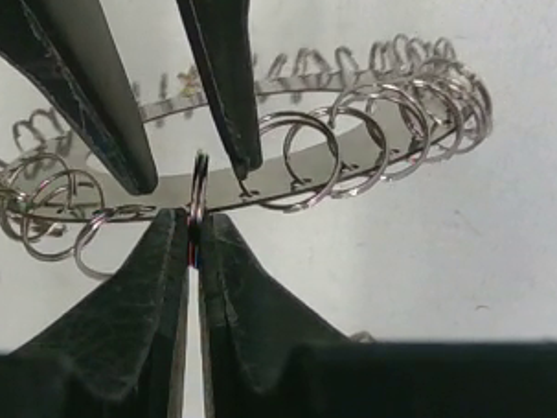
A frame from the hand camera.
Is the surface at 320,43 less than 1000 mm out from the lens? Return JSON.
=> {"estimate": true}
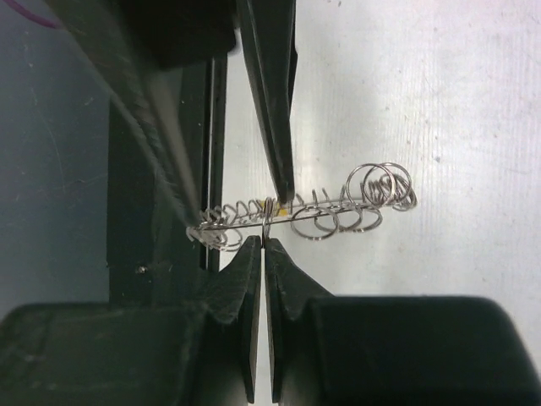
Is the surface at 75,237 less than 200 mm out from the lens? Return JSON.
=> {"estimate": false}
